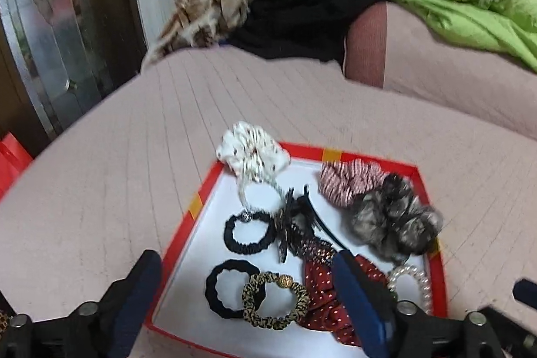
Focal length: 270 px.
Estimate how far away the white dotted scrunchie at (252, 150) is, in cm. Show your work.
Real size ≈ 6.9 cm
Edges: (234, 174), (283, 148)
Size in pixels = √((283 − 234)² + (174 − 148)²) = 55 px
Distance = focal length × real size / size in pixels = 270 × 6.9 / 55 = 33.9 cm
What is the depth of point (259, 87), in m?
0.540
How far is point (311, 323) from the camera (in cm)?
18.7
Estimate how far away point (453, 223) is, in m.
0.271
